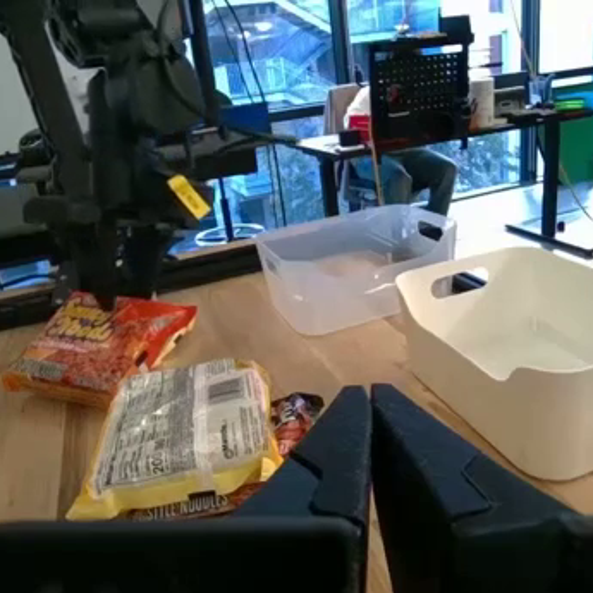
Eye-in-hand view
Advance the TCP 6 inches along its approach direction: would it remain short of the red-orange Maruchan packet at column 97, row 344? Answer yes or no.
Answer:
Yes
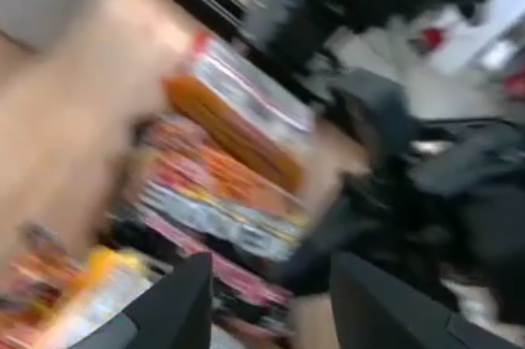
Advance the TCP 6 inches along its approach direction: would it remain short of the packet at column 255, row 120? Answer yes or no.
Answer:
Yes
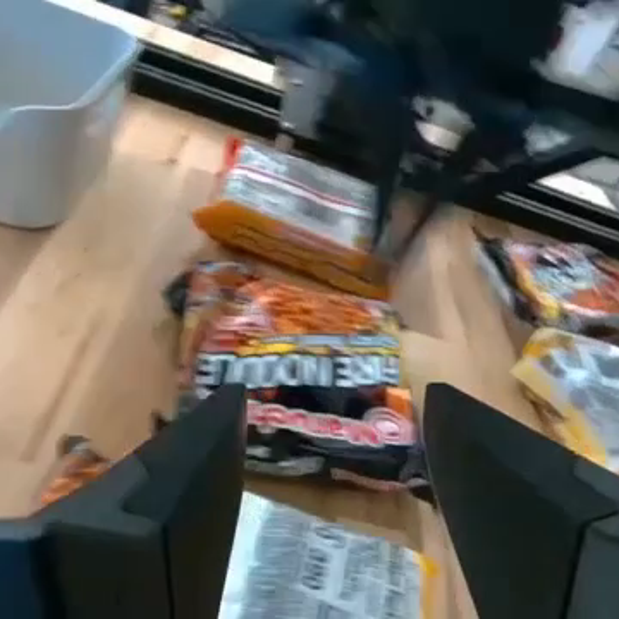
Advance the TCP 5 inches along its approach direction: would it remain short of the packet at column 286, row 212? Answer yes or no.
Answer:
Yes
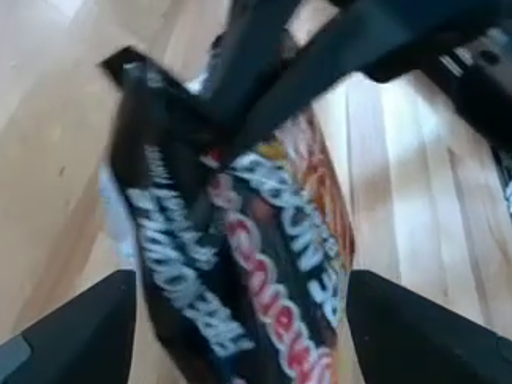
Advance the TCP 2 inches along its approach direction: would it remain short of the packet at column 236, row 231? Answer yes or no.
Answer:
No
